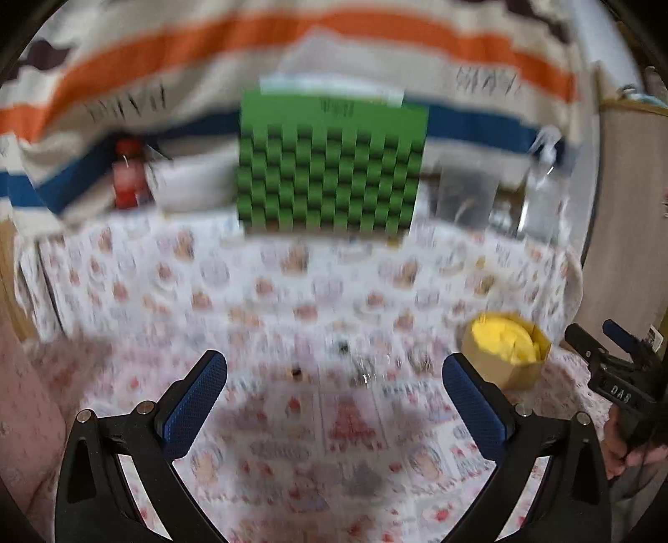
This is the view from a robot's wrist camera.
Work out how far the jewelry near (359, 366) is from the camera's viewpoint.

27.0 cm

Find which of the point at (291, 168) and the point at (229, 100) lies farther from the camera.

The point at (229, 100)

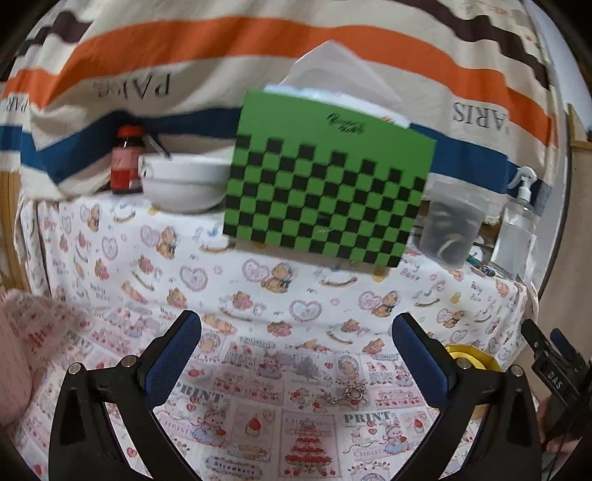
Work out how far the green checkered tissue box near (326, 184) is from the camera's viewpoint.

18.1 cm

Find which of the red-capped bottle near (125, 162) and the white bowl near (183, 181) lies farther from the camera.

The red-capped bottle

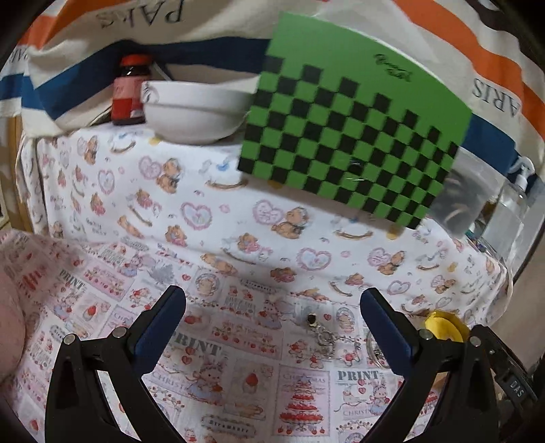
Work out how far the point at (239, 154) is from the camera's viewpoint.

14.8 cm

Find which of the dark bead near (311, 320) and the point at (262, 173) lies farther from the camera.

The dark bead near (311, 320)

